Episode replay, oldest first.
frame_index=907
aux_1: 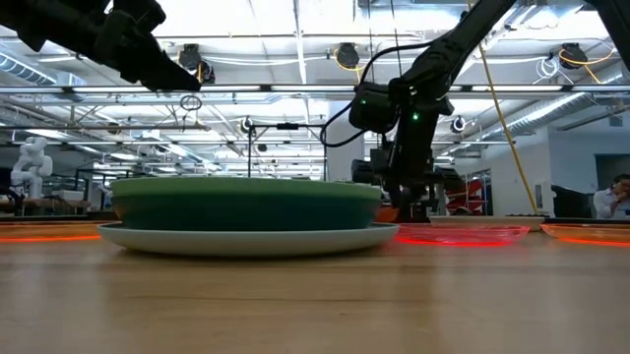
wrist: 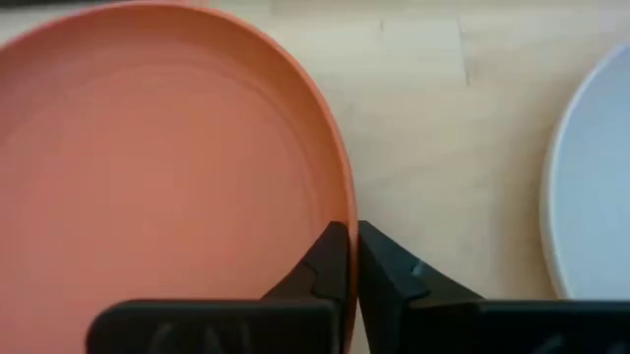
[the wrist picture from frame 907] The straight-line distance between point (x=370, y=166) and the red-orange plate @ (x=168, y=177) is 88 millimetres.
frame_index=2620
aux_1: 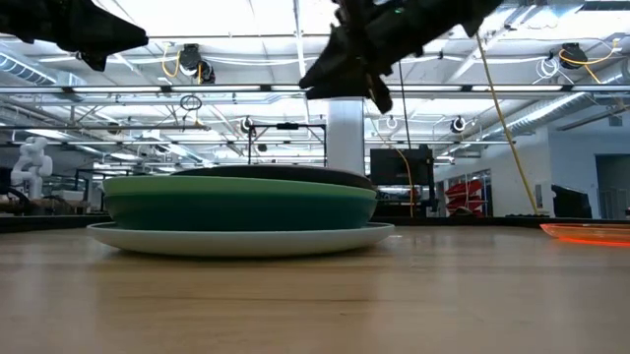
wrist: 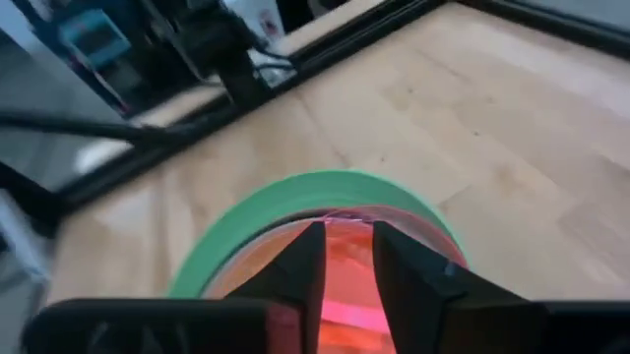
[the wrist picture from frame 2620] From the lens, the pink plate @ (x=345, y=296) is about 227 millimetres away.
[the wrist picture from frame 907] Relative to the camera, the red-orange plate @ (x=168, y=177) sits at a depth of 139 millimetres.
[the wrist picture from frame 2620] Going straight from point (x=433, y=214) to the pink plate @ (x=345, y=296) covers 89 millimetres.
